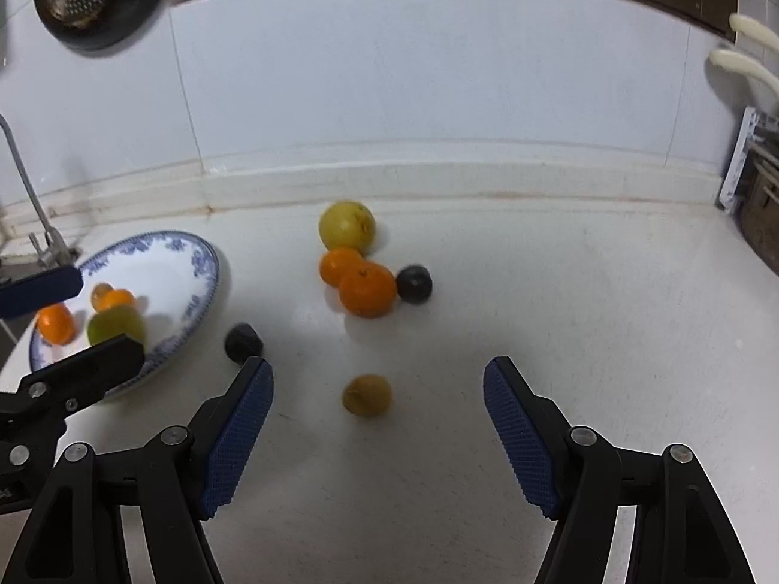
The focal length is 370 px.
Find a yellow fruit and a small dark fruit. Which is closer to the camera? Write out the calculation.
Yellow fruit: at (347, 223), depth ≈ 29.6 cm
Small dark fruit: at (414, 283), depth ≈ 26.2 cm
Compare the depths: 26.2 < 29.6
Closer: small dark fruit
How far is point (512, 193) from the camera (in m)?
0.39
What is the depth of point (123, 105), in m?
0.33
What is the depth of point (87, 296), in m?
0.29
